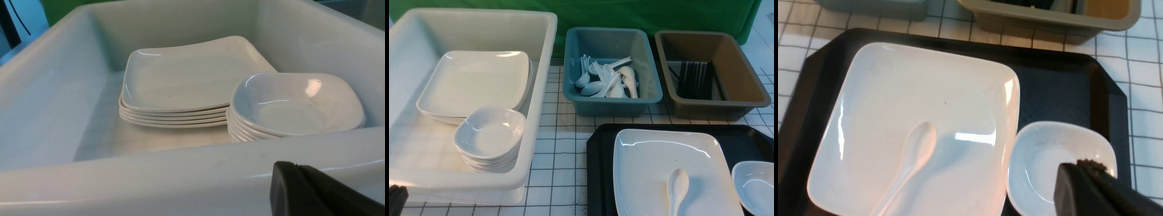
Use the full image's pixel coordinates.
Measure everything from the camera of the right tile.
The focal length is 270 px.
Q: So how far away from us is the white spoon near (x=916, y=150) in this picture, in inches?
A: 14 inches
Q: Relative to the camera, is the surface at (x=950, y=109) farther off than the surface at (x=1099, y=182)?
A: yes
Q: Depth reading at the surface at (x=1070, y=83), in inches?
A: 15 inches
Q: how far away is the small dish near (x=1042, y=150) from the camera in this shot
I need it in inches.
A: 14 inches
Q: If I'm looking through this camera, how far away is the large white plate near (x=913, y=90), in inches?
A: 15 inches
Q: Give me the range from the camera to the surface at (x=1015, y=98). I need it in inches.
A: 15 inches
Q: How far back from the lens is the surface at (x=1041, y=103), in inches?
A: 15 inches
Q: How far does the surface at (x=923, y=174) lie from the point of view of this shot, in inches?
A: 14 inches
